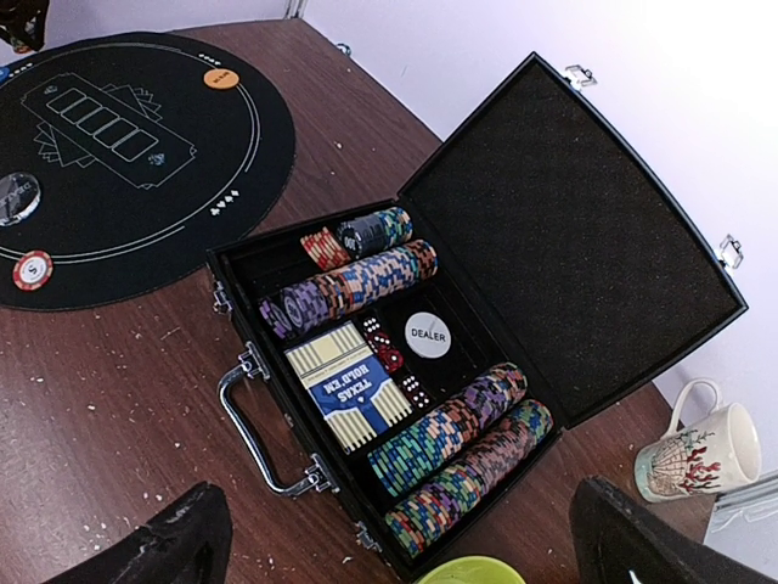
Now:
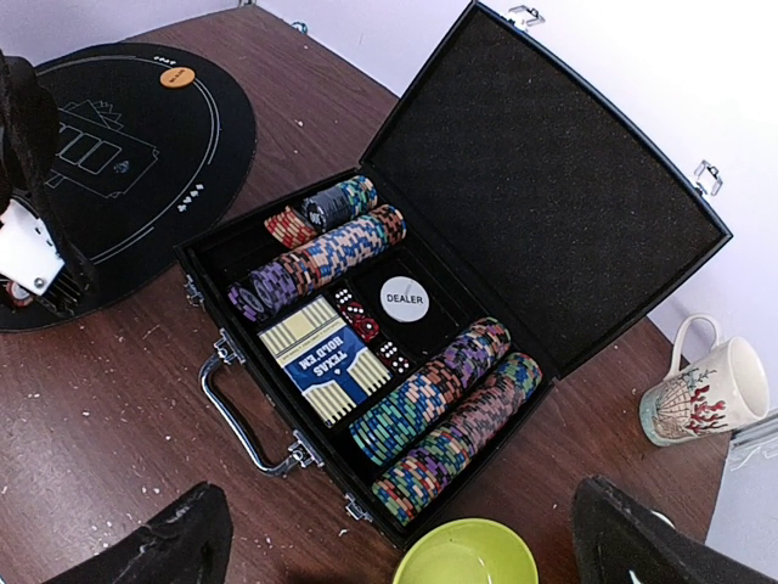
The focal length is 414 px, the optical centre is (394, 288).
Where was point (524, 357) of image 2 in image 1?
[538, 404]
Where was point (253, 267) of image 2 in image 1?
[286, 283]
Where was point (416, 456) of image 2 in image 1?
[431, 491]
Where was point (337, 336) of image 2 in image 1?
[363, 364]
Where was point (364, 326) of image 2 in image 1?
[388, 357]
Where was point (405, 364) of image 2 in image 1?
[425, 399]
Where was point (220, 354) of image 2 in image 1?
[244, 367]
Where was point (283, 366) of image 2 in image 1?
[308, 388]
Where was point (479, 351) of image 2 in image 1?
[498, 394]
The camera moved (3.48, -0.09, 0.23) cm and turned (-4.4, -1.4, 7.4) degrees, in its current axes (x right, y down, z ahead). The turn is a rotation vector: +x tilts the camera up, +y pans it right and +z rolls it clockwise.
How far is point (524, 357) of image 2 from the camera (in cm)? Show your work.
Match in image 1: (538, 404)
Lens distortion: too large to triangulate
Depth by eye ≈ 35.0 cm
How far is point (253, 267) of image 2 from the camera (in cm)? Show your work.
Match in image 1: (286, 283)
Lens distortion: small
With the camera's turn undone = (286, 283) rotated by (4.4, 1.4, -7.4) degrees = (295, 265)
Parallax in x = 295 - 253 = 42 px
Pixels from centre = 295 - 394 = -99 px
Depth = (focal length · move right - pixels from centre · move ahead) / parallax = (414 · 3.48 - (-99) · 0.23) / 42 = (1440.72 - (-22.77)) / 42 = 1463.49 / 42 = 34.8 cm
